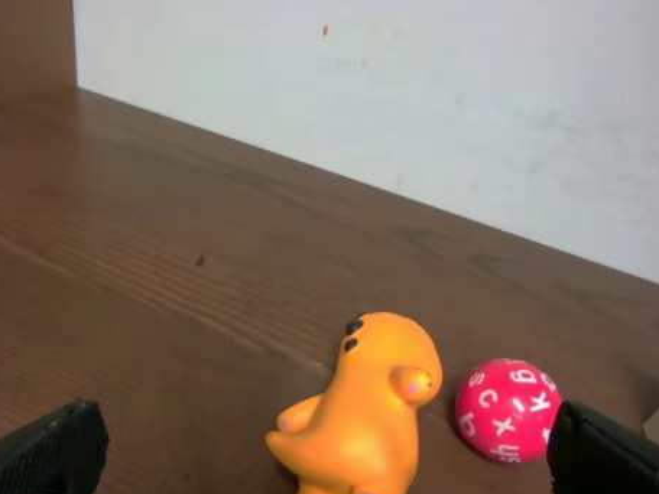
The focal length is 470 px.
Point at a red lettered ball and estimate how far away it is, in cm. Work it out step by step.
Position in the image: (507, 403)
Opposite edges: (491, 456), (521, 361)
Size in the image = sqrt((521 - 491)^2 + (456 - 361)^2) = 100 px
Actual size: about 6.2 cm
Depth = focal length * actual size / size in the image = 470 * 6.2 / 100 = 29.1 cm
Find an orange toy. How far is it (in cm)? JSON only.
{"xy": [347, 439], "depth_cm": 22.1}
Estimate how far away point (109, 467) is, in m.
0.246
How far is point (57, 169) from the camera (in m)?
0.485
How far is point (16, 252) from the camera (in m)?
0.368
